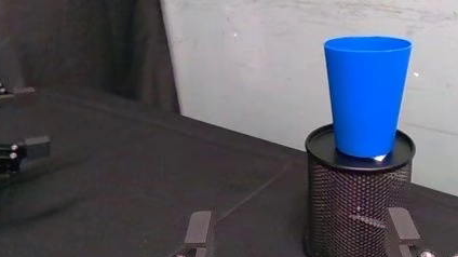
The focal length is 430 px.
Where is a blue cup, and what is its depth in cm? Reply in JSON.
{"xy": [366, 65], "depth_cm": 28.5}
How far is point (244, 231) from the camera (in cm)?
38.8
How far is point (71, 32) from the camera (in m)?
0.879
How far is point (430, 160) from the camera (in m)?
0.727
